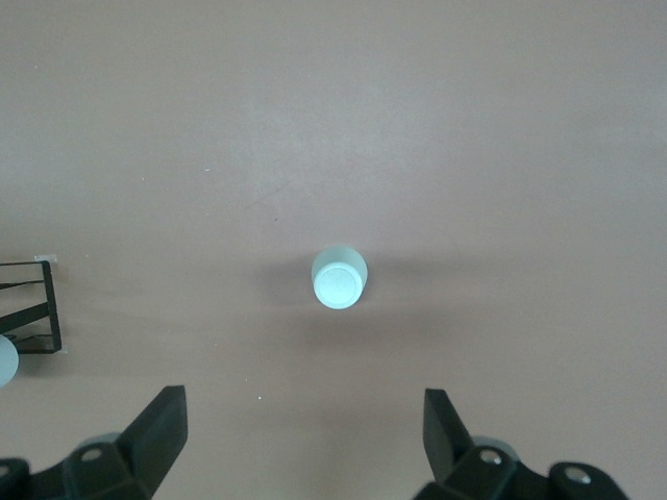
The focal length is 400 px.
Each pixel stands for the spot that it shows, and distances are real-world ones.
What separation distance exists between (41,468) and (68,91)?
546mm

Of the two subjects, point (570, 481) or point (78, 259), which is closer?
point (570, 481)

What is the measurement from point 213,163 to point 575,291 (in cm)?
51.8

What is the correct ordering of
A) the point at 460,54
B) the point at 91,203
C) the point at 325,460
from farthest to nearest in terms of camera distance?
the point at 325,460 → the point at 91,203 → the point at 460,54

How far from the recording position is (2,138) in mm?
535

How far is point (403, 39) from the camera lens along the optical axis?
1.665 ft

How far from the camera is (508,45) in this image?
505mm

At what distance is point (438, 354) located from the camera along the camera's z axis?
0.561m

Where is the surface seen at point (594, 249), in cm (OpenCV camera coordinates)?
(34.7, -0.3, 53.7)

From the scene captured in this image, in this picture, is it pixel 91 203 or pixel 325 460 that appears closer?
pixel 91 203

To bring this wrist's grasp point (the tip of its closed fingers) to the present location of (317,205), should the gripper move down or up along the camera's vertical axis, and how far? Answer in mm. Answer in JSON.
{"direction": "up", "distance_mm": 121}

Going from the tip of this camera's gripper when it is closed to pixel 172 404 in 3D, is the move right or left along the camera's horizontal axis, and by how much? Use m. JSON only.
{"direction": "left", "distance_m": 0.045}

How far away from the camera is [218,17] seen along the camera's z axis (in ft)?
1.668

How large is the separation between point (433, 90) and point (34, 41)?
517mm

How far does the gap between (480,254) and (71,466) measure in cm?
51.5

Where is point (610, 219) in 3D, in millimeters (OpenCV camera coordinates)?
(364, -43, 531)

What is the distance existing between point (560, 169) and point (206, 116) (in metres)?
0.468

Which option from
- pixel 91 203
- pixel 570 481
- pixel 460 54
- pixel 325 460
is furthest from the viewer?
pixel 325 460

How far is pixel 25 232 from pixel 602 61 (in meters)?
0.797

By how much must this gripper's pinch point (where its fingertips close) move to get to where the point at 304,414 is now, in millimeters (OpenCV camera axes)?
(-34, 173, 413)

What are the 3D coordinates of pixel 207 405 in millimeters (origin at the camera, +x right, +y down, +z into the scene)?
(-185, 222, 579)

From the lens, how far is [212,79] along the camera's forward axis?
0.519 m

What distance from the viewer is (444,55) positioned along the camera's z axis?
0.509 meters

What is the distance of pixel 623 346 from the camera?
0.553 meters

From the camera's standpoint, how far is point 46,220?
548 mm

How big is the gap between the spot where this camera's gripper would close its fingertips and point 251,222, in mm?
405

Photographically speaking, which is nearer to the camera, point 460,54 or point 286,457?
point 460,54
